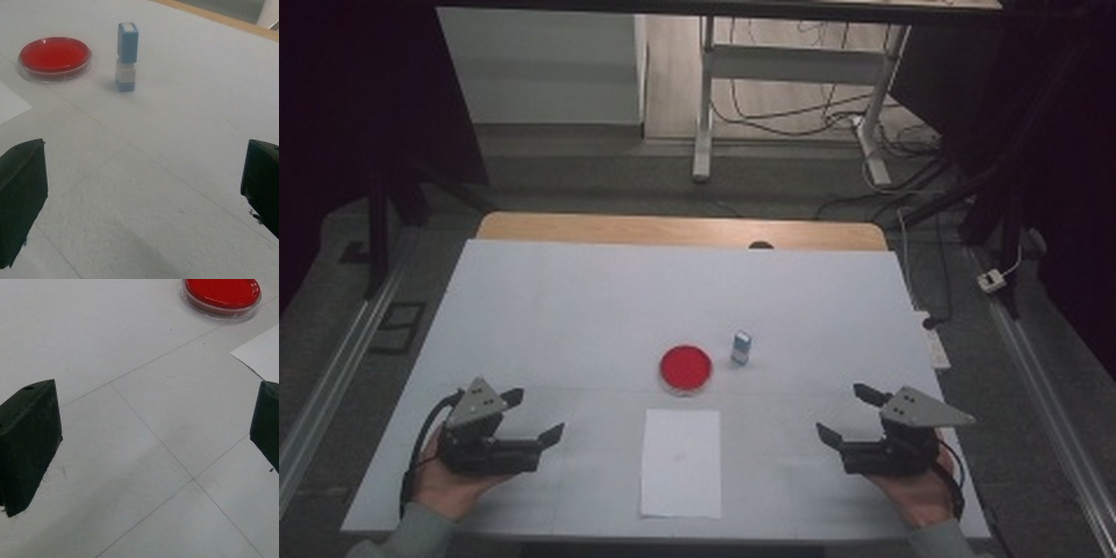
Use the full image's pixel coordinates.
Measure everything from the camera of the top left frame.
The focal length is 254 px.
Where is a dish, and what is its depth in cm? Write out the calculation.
Pixel: (55, 56)
Edge pixels: (19, 57), (90, 57)
Size in pixels = 90 - 19 = 71 px
Real size ≈ 7.7 cm
Distance = focal length × real size / size in pixels = 254 × 7.7 / 71 = 27.5 cm
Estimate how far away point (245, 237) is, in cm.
15.6
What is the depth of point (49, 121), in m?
0.223
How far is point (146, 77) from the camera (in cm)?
27.9
